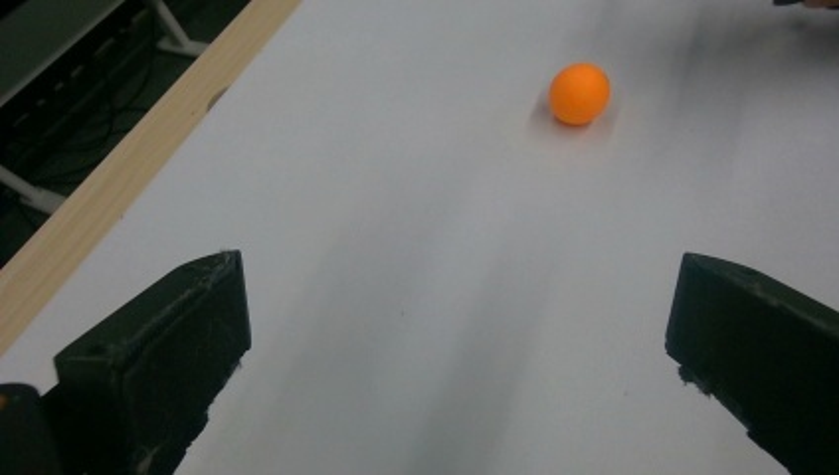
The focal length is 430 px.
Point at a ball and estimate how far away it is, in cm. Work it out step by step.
Pixel: (580, 94)
Opposite edges: (547, 95), (610, 95)
Apparent size = 610 - 547 = 63 px
True size ≈ 4.1 cm
Depth = focal length × true size / apparent size = 430 × 4.1 / 63 = 28.0 cm
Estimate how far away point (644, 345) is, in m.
0.23
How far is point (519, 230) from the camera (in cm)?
27.8
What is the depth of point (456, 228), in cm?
28.7
